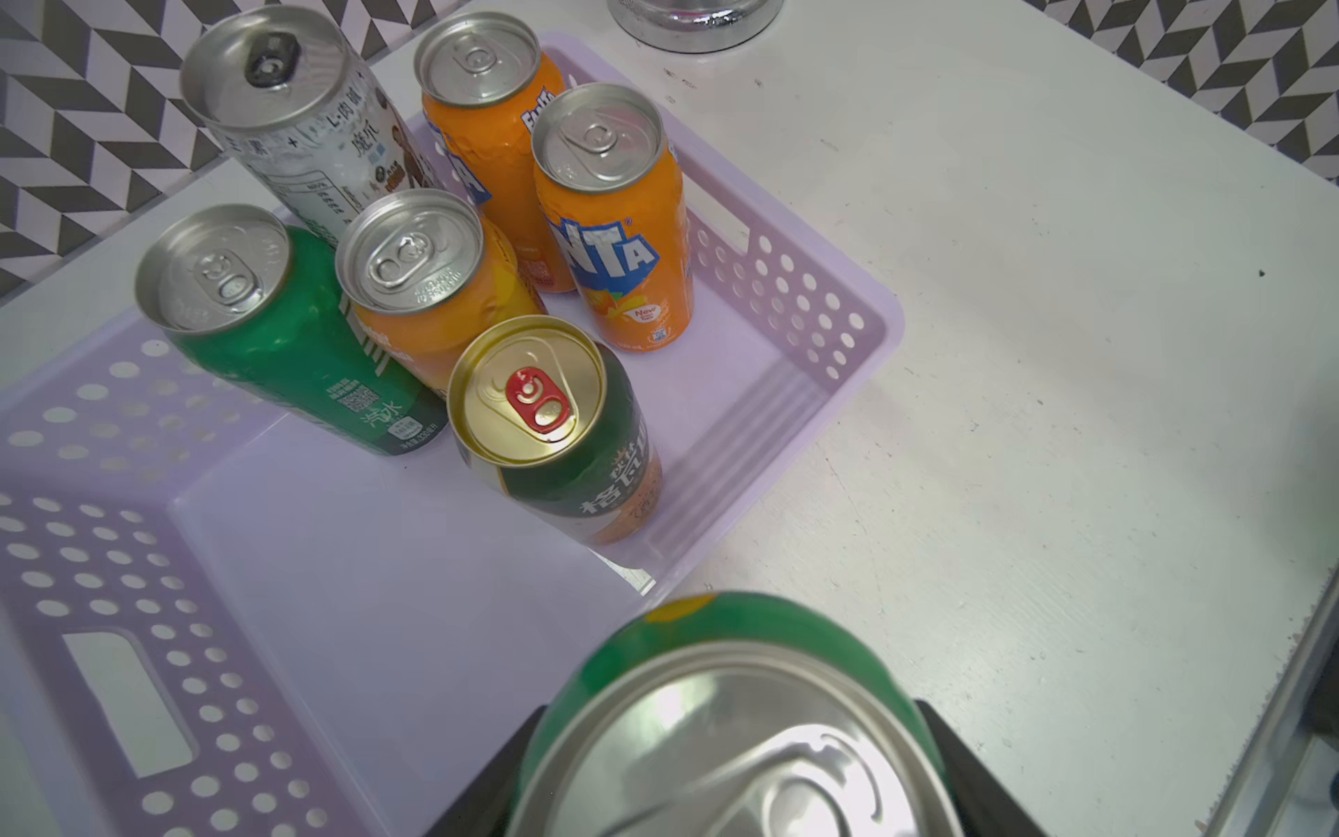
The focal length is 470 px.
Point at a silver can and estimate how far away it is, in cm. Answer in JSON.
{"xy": [290, 102], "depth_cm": 16.1}
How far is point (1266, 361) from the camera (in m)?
0.297
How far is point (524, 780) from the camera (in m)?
0.062
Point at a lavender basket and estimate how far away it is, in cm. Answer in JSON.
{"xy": [295, 623], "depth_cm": 25.0}
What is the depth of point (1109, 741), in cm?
23.5
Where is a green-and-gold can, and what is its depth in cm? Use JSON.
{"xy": [546, 413], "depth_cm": 16.3}
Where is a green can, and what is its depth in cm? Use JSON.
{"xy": [234, 280], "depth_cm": 17.7}
